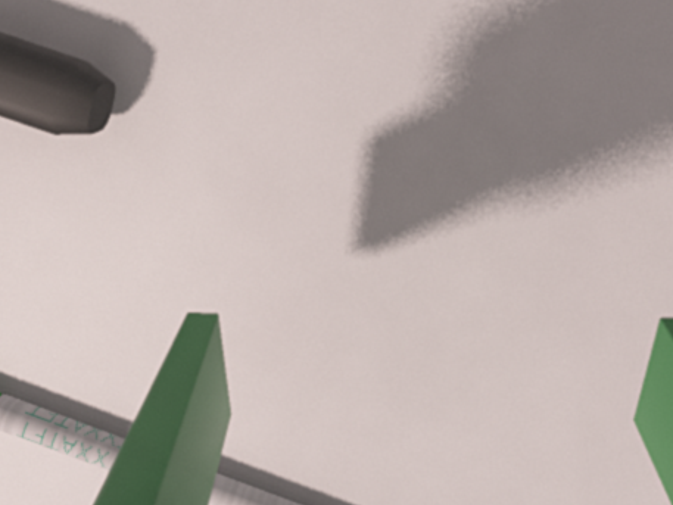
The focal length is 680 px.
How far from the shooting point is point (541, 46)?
12.6 cm

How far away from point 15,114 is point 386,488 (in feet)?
0.37

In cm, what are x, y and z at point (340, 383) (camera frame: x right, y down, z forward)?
(0.1, 2.9, 15.4)

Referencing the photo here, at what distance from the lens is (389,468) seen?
16.0cm

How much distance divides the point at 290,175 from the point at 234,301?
0.03 m

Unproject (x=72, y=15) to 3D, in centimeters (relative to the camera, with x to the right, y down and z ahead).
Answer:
(-5.1, -4.6, 13.2)

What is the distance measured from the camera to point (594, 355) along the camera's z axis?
0.15m

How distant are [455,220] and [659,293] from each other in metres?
0.04

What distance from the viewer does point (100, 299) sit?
15.2 cm

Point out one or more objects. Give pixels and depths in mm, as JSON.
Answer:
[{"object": "pen", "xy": [224, 492], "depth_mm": 159}]

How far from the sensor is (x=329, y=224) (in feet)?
0.47

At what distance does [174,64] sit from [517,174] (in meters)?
0.07

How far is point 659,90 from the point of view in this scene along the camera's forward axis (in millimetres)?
127

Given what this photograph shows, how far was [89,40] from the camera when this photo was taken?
0.439 feet

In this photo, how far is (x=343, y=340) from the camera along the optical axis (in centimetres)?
15.0
